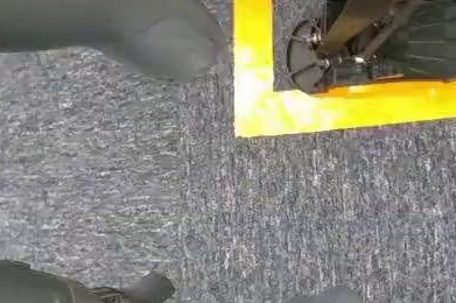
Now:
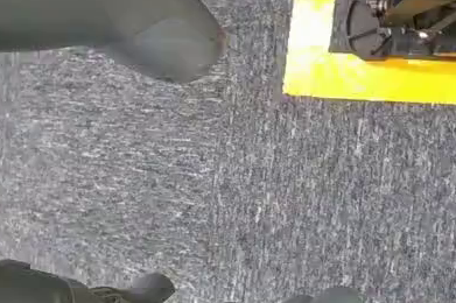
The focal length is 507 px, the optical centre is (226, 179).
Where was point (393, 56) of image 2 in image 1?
[335, 86]
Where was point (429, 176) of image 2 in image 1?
[389, 195]
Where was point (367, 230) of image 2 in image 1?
[338, 258]
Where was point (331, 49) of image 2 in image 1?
[276, 88]
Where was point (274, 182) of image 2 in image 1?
[239, 225]
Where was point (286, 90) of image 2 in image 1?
[238, 133]
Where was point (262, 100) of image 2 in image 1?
[216, 146]
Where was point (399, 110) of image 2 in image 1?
[349, 136]
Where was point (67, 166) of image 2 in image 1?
[26, 241]
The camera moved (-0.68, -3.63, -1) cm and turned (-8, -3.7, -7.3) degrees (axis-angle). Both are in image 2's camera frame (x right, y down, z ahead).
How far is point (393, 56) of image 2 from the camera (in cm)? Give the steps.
Same point in image 1: (335, 86)
Lens distortion: small
Without the rotation = (335, 86) rotated by (8, 3.7, 7.3) degrees = (390, 26)
Parallax in y = 26 - 56 = -30 px
Pixels from centre = 26 - 179 = -153 px
Depth = (focal length · move down - pixels from centre · move ahead) / parallax = (507 · (-3.63) - (-153) · (-1)) / (-30) = (-1840.41 - 153) / (-30) = -1993.41 / (-30) = 66.4 cm
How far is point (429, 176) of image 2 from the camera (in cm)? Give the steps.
Same point in image 1: (389, 195)
Lens distortion: small
Without the rotation = (389, 195) rotated by (8, 3.7, 7.3) degrees = (427, 147)
Parallax in y = 147 - 176 = -29 px
Pixels from centre = 147 - 179 = -32 px
Depth = (focal length · move down - pixels from centre · move ahead) / parallax = (507 · (-3.63) - (-32) · (-1)) / (-29) = (-1840.41 - 32) / (-29) = -1872.41 / (-29) = 64.6 cm
